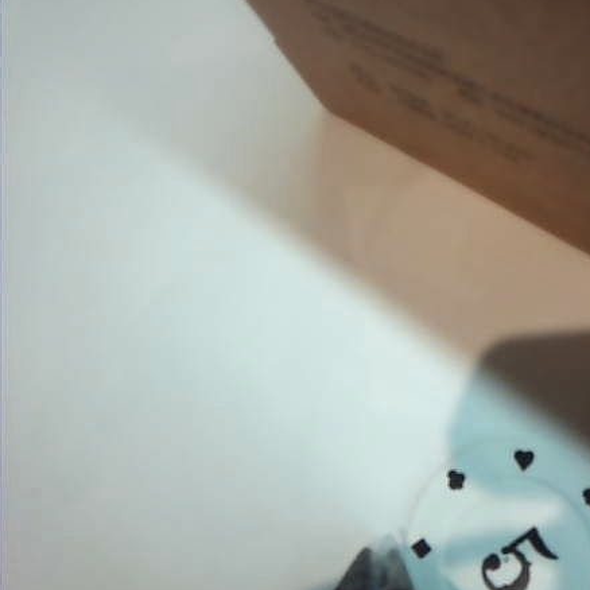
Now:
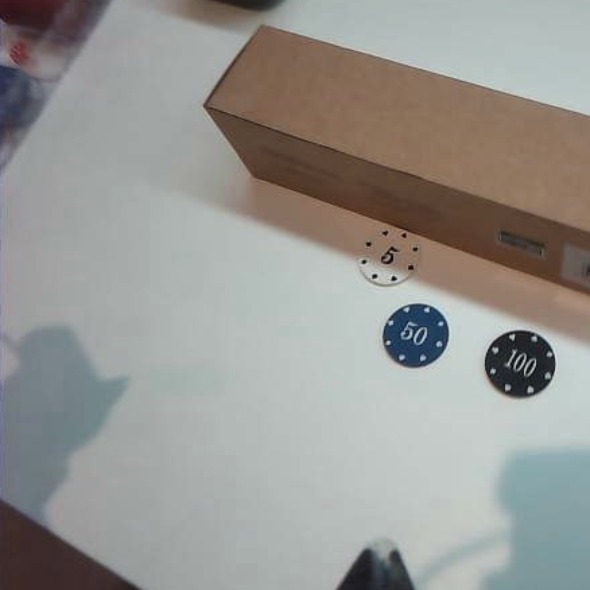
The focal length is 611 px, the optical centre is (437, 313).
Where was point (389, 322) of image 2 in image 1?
out of view
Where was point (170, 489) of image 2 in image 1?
out of view
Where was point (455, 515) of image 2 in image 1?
out of view
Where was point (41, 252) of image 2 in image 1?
out of view
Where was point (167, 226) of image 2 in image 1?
[62, 203]
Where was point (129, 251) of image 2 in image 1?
out of view
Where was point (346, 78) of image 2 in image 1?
out of view
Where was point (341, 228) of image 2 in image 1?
[523, 298]
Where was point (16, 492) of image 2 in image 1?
out of view
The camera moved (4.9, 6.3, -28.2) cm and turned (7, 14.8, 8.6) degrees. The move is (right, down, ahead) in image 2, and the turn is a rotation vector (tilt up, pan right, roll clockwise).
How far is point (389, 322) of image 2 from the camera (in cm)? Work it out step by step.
In image 1: out of view, so can't triangulate
Depth by eye ≈ 35.7 cm
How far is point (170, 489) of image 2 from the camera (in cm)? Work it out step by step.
In image 1: out of view, so can't triangulate
Depth by eye ≈ 34.5 cm
